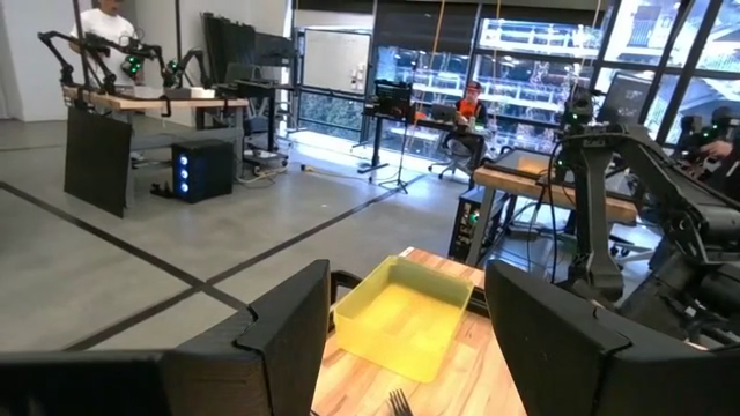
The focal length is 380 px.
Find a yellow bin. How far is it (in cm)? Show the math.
Pixel: (399, 313)
Edges: (353, 291), (453, 335)
Size in the image = √((453 − 353)² + (335 − 291)²) = 109 px
True size ≈ 20.0 cm
Distance = focal length × true size / size in the image = 380 × 20.0 / 109 = 69.7 cm
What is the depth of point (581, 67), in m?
4.10
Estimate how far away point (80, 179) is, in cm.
295.6
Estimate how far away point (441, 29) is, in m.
4.59
